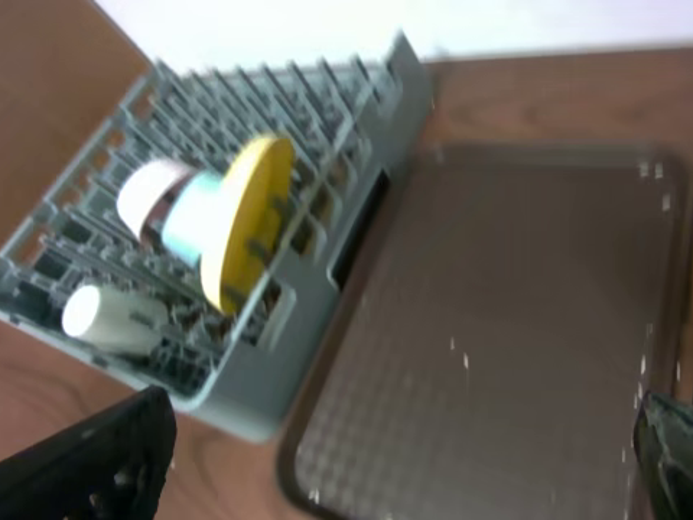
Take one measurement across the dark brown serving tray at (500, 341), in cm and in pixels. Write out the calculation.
Real size: about 30.6 cm
Edges: (331, 326), (677, 337)
Size in the image = sqrt((677 - 331)^2 + (337 - 326)^2) = 346 px
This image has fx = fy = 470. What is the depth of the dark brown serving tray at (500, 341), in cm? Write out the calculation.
Distance = focal length * real size / size in the image = 470 * 30.6 / 346 = 41.6 cm
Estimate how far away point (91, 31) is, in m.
0.855
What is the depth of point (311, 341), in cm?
47.2
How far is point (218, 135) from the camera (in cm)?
73.9
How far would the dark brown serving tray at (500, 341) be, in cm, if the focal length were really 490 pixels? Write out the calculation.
Distance = focal length * real size / size in the image = 490 * 30.6 / 346 = 43.3 cm
